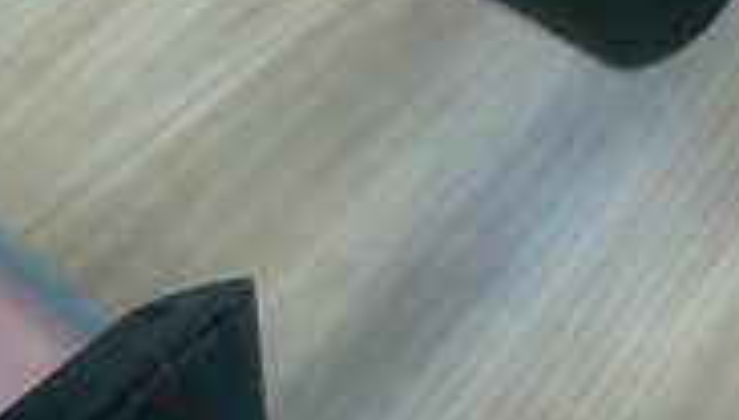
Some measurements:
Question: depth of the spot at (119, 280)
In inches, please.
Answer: 10 inches

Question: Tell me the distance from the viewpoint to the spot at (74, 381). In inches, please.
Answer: 3 inches

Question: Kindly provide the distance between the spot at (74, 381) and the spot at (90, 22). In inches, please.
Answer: 10 inches

